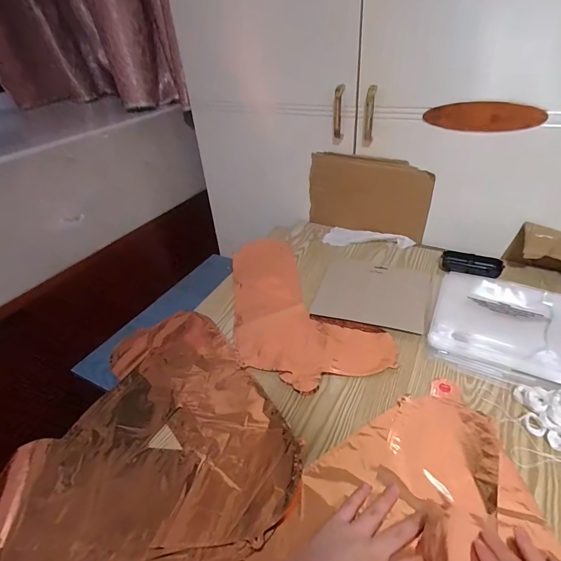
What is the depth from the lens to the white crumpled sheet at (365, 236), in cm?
79.7
